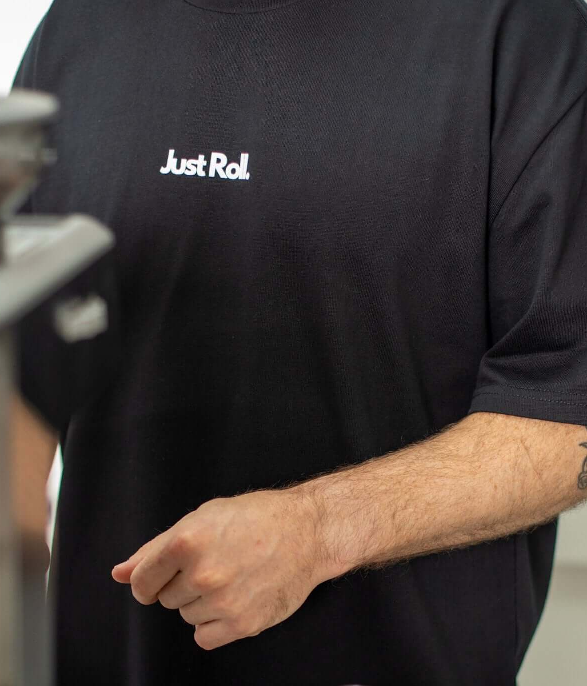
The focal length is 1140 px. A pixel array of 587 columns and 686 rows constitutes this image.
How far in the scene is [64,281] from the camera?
0.56 m

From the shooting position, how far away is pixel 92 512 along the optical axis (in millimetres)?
1260

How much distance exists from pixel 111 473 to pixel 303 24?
0.52 metres

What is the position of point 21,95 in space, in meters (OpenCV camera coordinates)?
(-0.14, -0.13, 0.58)

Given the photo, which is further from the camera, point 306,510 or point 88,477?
point 88,477

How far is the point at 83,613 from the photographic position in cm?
127

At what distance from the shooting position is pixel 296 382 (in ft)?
3.87

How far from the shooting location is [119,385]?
4.07 ft

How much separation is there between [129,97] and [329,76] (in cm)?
23

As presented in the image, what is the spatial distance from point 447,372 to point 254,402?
203 millimetres

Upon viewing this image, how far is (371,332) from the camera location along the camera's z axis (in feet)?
3.86

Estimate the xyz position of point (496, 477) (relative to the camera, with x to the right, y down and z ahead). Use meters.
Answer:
(0.19, 0.13, 1.09)

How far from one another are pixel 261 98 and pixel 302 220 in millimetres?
139

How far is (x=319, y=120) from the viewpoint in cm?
118

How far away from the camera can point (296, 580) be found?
1012 millimetres

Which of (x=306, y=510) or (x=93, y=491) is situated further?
(x=93, y=491)

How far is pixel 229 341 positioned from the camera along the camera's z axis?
119 centimetres

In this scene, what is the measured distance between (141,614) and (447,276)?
49 cm

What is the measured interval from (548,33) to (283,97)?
0.88 feet

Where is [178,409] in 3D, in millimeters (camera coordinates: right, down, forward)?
(-122, 70, 1212)
